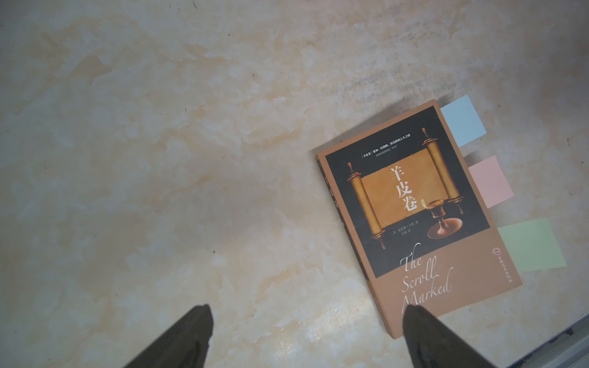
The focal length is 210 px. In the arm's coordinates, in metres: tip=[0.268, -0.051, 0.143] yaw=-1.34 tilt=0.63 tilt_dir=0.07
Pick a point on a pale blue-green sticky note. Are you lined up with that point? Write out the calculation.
Pale blue-green sticky note: pixel (467, 128)
Where the gripper would land, going straight down: (284, 259)
Gap right in the image ~ 0.214 m
Gap up in the image ~ 0.140 m
Image right, in the arm's axes = (cos(yaw), sin(yaw)) = (cos(-1.34), sin(-1.34)) = (0.229, -0.973)
Image up, in the arm's axes = (-sin(yaw), cos(yaw)) = (0.973, 0.229)
Move = gap right * image right + gap up * image up = 0.214 * (0.229, -0.973) + 0.140 * (0.973, 0.229) = (0.185, -0.176) m
Target = tip + move = (0.268, -0.051) + (0.185, -0.176) = (0.453, -0.227) m
Distance to move = sqrt(0.185**2 + (-0.176)**2) = 0.255 m
Lined up (within 0.02 m)? 0.255 >= 0.02, so no
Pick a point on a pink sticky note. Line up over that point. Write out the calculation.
Pink sticky note: pixel (494, 187)
Where the gripper would land, going straight down: (284, 259)
Gap right in the image ~ 0.262 m
Gap up in the image ~ 0.078 m
Image right, in the arm's axes = (cos(yaw), sin(yaw)) = (cos(-1.34), sin(-1.34)) = (0.229, -0.973)
Image up, in the arm's axes = (-sin(yaw), cos(yaw)) = (0.973, 0.229)
Move = gap right * image right + gap up * image up = 0.262 * (0.229, -0.973) + 0.078 * (0.973, 0.229) = (0.136, -0.237) m
Target = tip + move = (0.268, -0.051) + (0.136, -0.237) = (0.404, -0.288) m
Distance to move = sqrt(0.136**2 + (-0.237)**2) = 0.273 m
Lined up to begin with (within 0.02 m)? 0.273 >= 0.02, so no
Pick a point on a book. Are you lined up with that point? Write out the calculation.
Book: pixel (428, 246)
Where the gripper would land, going straight down: (284, 259)
Gap right in the image ~ 0.149 m
Gap up in the image ~ 0.014 m
Image right, in the arm's axes = (cos(yaw), sin(yaw)) = (cos(-1.34), sin(-1.34)) = (0.229, -0.973)
Image up, in the arm's axes = (-sin(yaw), cos(yaw)) = (0.973, 0.229)
Move = gap right * image right + gap up * image up = 0.149 * (0.229, -0.973) + 0.014 * (0.973, 0.229) = (0.048, -0.142) m
Target = tip + move = (0.268, -0.051) + (0.048, -0.142) = (0.316, -0.193) m
Distance to move = sqrt(0.048**2 + (-0.142)**2) = 0.150 m
Lined up (within 0.02 m)? 0.150 >= 0.02, so no
